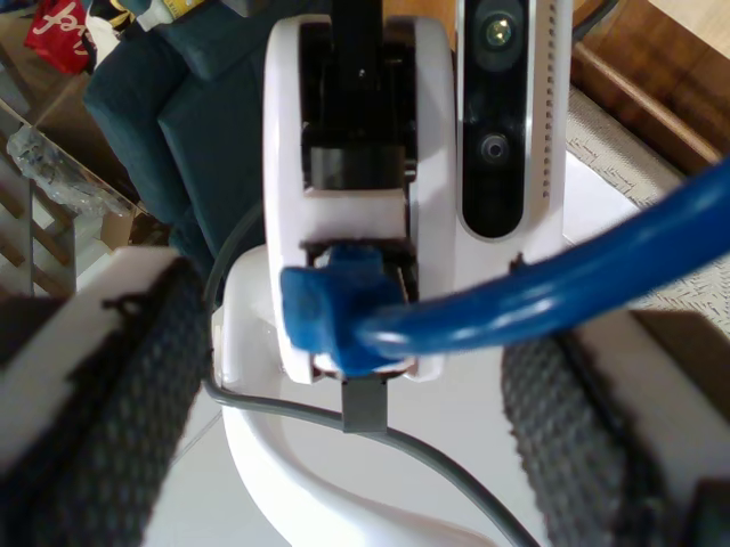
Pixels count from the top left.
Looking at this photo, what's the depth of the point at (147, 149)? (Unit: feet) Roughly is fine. 6
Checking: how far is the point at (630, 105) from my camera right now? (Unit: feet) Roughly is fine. 5
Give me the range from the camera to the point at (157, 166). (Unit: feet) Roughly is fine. 6
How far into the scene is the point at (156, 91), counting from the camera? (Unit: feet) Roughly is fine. 6
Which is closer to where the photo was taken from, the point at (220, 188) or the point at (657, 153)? point at (657, 153)
